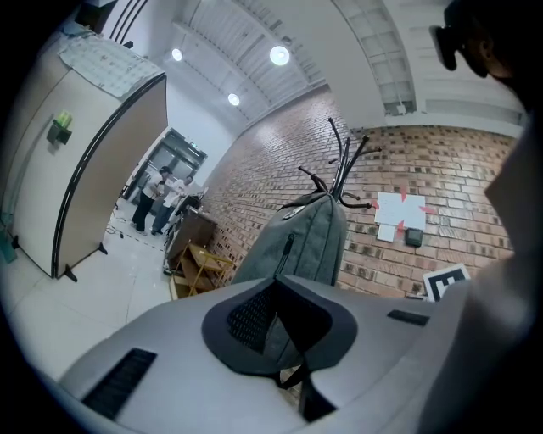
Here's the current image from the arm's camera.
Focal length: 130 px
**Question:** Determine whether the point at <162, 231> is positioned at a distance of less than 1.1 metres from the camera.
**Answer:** no

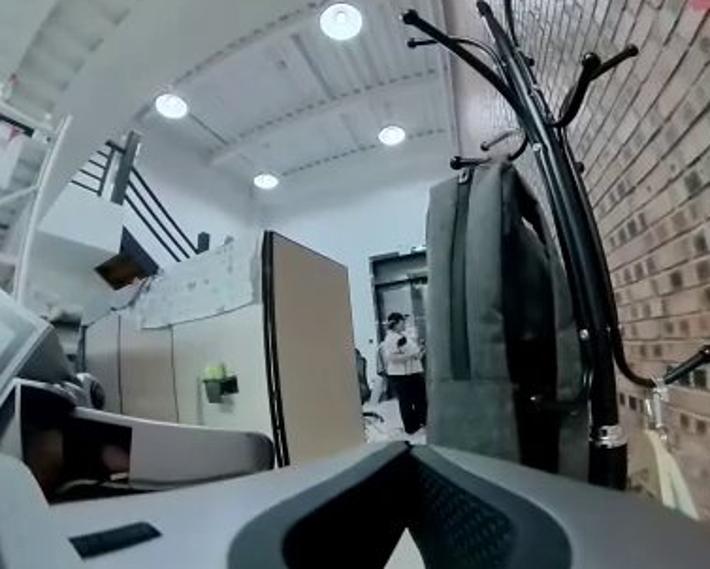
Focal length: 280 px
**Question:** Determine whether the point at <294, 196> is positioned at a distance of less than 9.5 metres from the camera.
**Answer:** yes

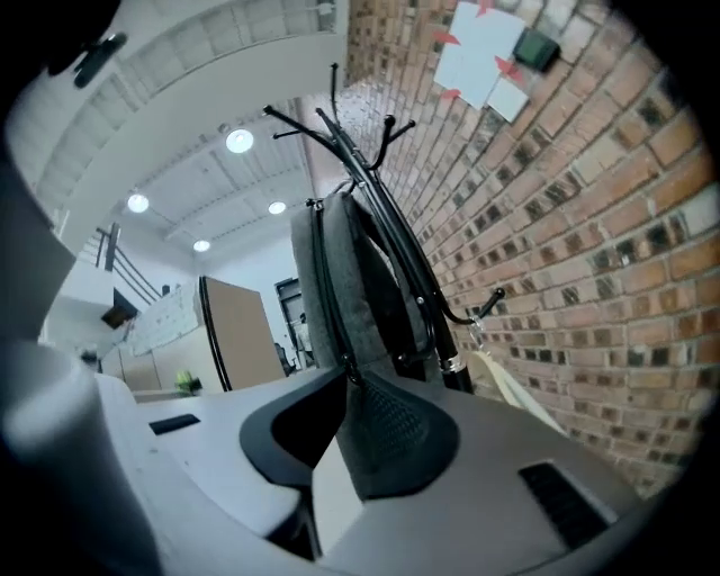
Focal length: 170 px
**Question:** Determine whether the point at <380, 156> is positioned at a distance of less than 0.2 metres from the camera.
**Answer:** no

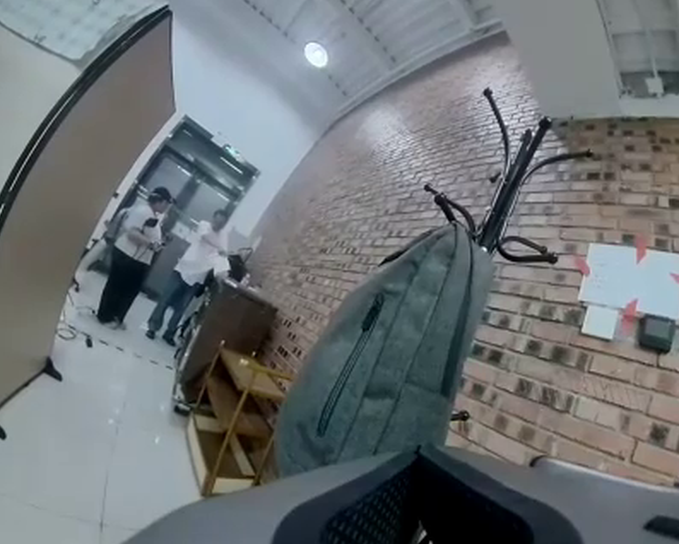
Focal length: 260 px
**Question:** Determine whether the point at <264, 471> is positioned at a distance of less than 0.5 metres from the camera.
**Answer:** no

